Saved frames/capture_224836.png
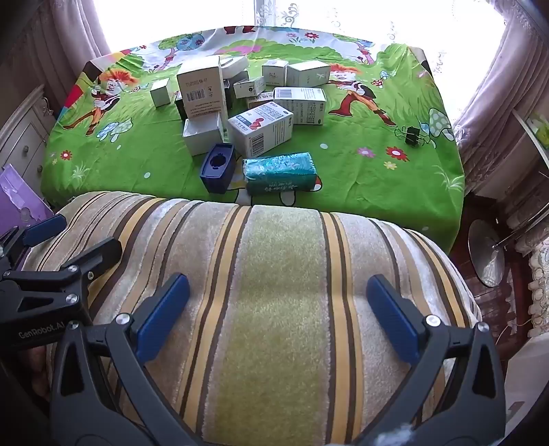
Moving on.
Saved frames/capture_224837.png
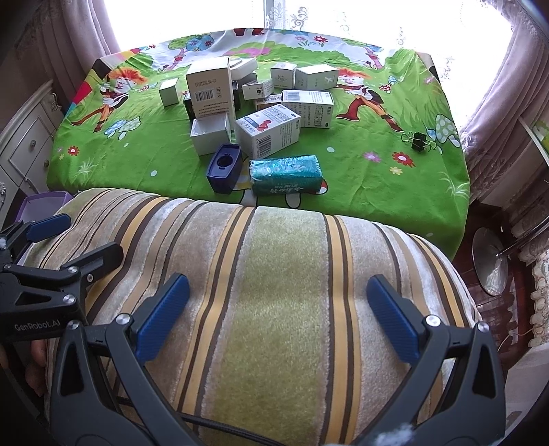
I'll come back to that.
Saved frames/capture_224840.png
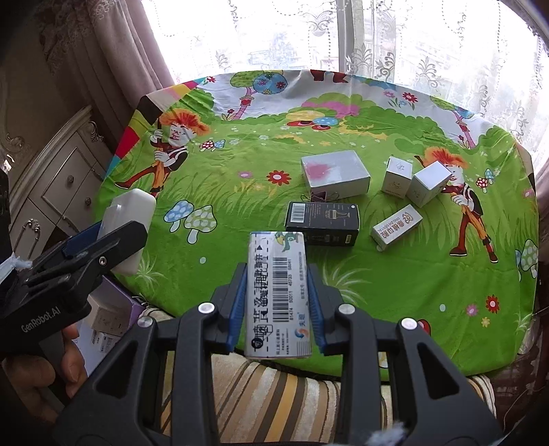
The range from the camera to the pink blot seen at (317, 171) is 28.7 cm.
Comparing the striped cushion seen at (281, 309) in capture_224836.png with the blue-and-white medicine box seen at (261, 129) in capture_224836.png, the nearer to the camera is the striped cushion.
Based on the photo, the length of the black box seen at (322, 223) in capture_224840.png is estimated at 8.4 cm.
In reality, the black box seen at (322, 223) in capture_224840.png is 5.2 cm wide.
